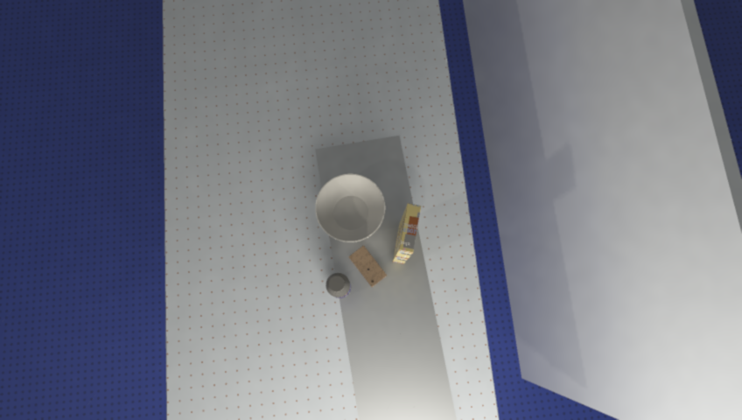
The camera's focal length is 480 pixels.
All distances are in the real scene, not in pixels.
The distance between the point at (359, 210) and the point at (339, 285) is 0.223 m.
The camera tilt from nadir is 12 degrees.
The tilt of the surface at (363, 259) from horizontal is 0 degrees.
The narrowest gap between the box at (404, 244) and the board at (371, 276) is 0.029 m.
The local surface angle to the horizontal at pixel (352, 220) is 0 degrees.
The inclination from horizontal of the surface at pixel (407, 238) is 1 degree.
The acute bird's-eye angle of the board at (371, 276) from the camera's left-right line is 52 degrees.
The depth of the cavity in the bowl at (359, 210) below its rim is 0.056 m.
